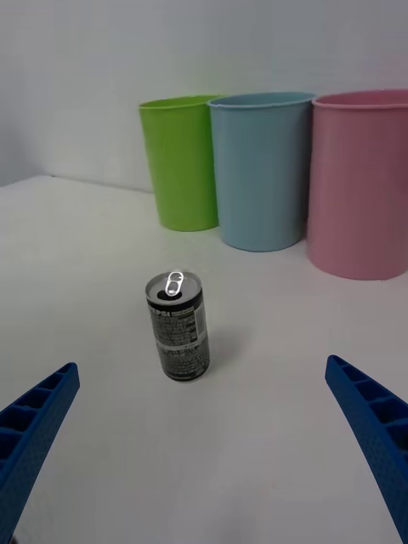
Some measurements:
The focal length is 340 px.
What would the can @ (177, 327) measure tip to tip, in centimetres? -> 11.3 cm.
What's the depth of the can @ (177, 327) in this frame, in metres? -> 0.301 m.
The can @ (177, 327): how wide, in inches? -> 2.0 in.
